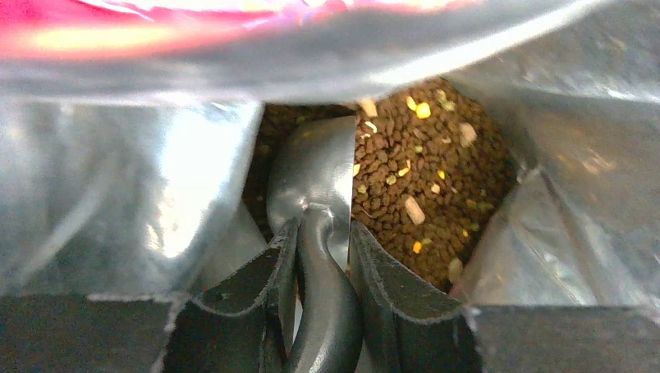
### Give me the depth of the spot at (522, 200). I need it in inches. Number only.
8.9

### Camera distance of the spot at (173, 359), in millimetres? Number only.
33

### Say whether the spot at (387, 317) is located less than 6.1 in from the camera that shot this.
yes

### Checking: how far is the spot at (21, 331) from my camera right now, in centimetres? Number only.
3.2

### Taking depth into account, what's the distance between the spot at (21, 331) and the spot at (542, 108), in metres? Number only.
0.230

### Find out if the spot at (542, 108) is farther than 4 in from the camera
yes

